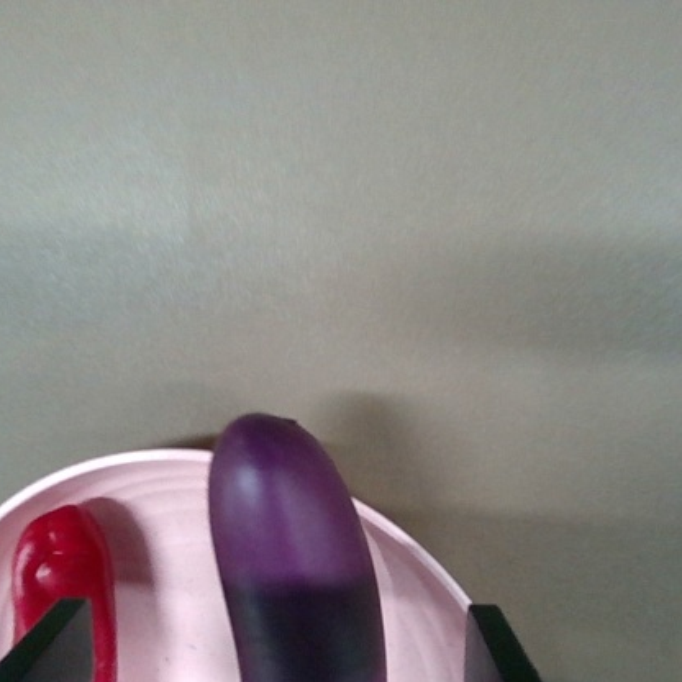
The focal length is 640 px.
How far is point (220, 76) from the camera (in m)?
0.18
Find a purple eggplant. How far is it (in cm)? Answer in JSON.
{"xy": [300, 605], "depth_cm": 13.9}
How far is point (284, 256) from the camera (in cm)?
18.8
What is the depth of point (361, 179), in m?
0.18
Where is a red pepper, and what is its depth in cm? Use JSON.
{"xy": [69, 574], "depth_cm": 18.8}
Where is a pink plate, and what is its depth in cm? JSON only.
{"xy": [177, 654], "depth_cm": 21.8}
